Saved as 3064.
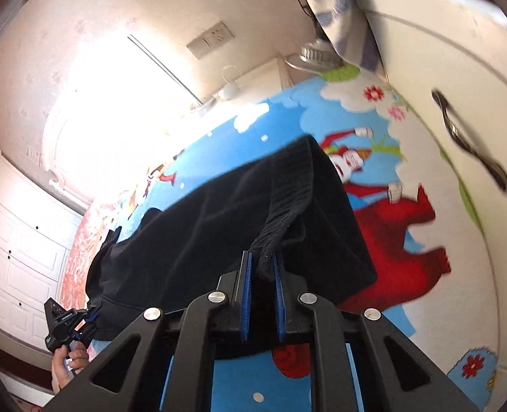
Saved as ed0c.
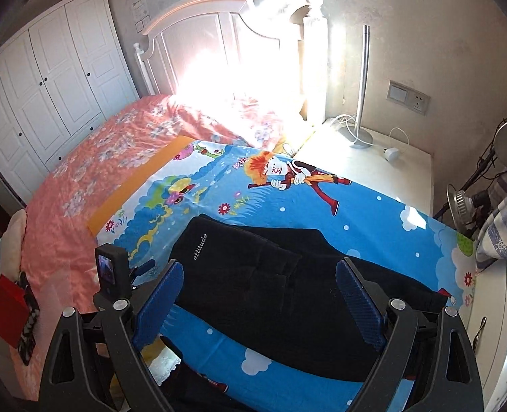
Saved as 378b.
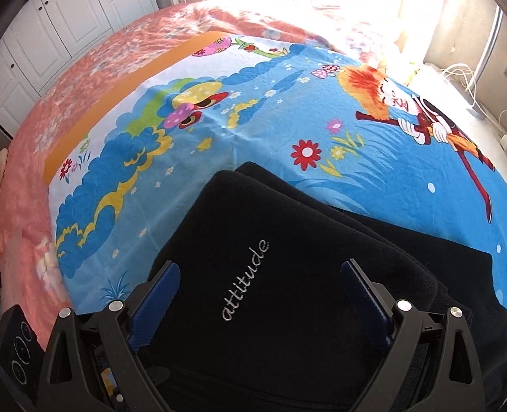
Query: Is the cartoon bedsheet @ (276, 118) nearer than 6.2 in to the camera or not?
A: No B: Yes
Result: A: No
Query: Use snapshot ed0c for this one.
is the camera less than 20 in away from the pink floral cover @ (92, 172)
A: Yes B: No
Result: B: No
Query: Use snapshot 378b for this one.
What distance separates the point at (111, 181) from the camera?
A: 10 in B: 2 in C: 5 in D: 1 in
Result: A: 10 in
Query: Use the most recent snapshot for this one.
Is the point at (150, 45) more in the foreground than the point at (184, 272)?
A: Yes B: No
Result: B: No
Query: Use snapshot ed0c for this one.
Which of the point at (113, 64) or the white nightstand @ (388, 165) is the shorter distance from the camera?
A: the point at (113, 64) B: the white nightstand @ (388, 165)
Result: B: the white nightstand @ (388, 165)
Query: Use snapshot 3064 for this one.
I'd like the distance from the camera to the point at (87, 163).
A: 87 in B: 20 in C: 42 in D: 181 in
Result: C: 42 in
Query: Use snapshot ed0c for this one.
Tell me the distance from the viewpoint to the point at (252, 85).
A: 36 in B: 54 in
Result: A: 36 in
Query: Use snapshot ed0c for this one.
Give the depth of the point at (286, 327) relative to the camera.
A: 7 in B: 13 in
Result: B: 13 in
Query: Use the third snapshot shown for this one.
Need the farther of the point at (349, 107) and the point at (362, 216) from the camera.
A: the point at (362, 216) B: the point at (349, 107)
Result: B: the point at (349, 107)
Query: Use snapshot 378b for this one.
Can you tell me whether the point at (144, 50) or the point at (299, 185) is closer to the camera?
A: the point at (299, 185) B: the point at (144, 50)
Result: A: the point at (299, 185)
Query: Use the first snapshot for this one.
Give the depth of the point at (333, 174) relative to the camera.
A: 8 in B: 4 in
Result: A: 8 in
